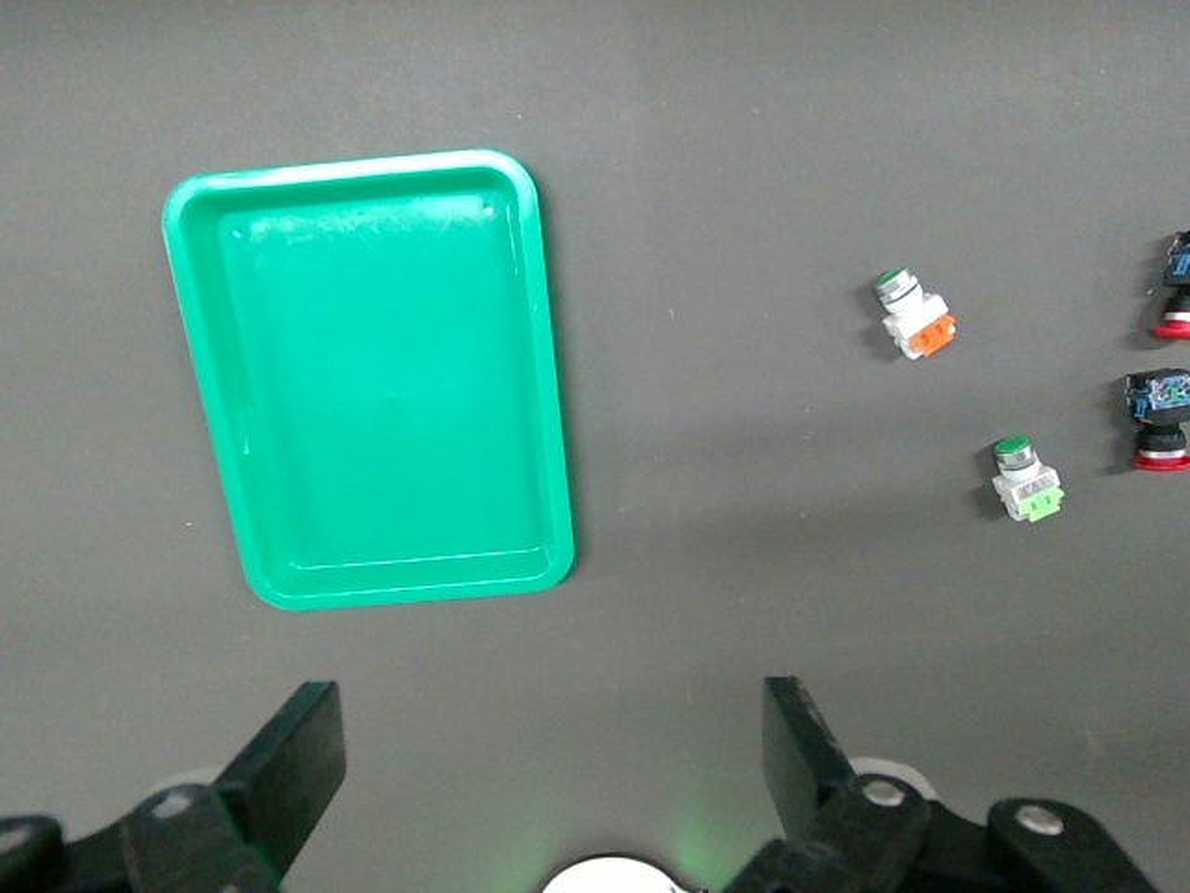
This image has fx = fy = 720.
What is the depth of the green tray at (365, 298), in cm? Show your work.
Physical size ≈ 33.7 cm
Edges: (346, 163), (389, 603)
Apparent size = √((389 - 346)² + (603 - 163)²) = 442 px
Depth = focal length · physical size / apparent size = 720 · 33.7 / 442 = 54.9 cm
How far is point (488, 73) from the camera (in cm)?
50.3
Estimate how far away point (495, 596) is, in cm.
61.1
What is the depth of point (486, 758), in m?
0.655
